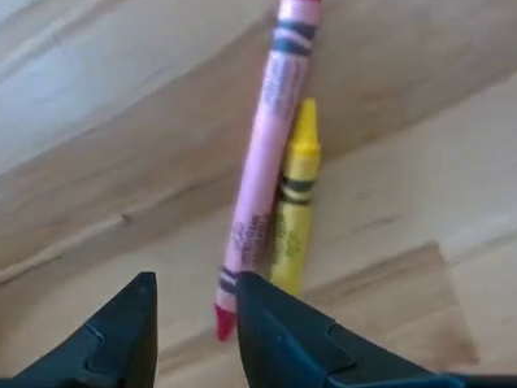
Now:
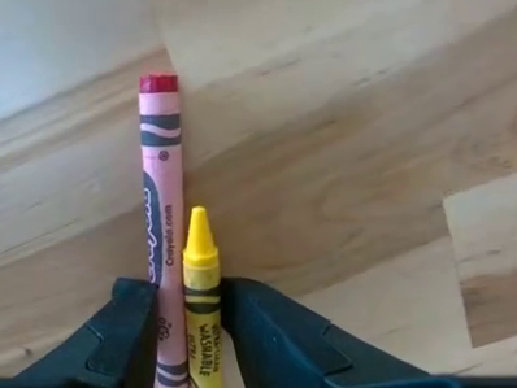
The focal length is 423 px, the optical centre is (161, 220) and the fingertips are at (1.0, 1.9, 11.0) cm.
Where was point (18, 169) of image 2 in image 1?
[105, 17]
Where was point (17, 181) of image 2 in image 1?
[107, 29]
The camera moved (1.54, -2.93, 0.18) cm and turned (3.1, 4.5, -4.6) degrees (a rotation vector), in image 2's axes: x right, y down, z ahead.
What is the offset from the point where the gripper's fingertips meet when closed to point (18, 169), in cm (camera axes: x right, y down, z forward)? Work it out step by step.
In image 1: (105, 17)
Lens distortion: small
With the camera's turn undone = (105, 17) rotated by (-3.1, -4.5, 4.6) degrees = (88, 37)
Disparity in y = 37 - 169 = -132 px
Pixels from centre = 37 - 220 = -183 px
Depth = (focal length * move down - pixels from centre * move ahead) / disparity = (423 * (-2.93) - (-183) * 0.18) / (-132) = (-1239.39 - (-32.94)) / (-132) = -1206.45 / (-132) = 9.1 cm
Right of the camera = (x - centre x) * depth / focal length = (18 - 161) * 9.1 / 423 = -3.1 cm
Down from the camera = (y - centre y) * depth / focal length = (169 - 220) * 9.1 / 423 = -1.1 cm
Offset = (right, down, depth) - fingertips = (-3.1, -1.1, 9.1) - (1.0, 1.9, 11.0) = (-4.1, -3.0, -1.9) cm
Between the fingers? no
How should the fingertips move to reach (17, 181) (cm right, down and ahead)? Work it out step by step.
In image 1: (107, 29)
Lens distortion: small
With the camera's turn undone = (107, 29) rotated by (-3.1, -4.5, 4.6) degrees = (89, 49)
Disparity in y = 49 - 181 = -132 px
Pixels from centre = 49 - 220 = -171 px
Depth = (focal length * move down - pixels from centre * move ahead) / disparity = (423 * (-2.93) - (-171) * 0.18) / (-132) = (-1239.39 - (-30.78)) / (-132) = -1208.61 / (-132) = 9.2 cm
Right of the camera = (x - centre x) * depth / focal length = (17 - 161) * 9.2 / 423 = -3.1 cm
Down from the camera = (y - centre y) * depth / focal length = (181 - 220) * 9.2 / 423 = -0.8 cm
Offset = (right, down, depth) - fingertips = (-3.1, -0.8, 9.2) - (1.0, 1.9, 11.0) = (-4.1, -2.7, -1.8) cm
Between the fingers? no
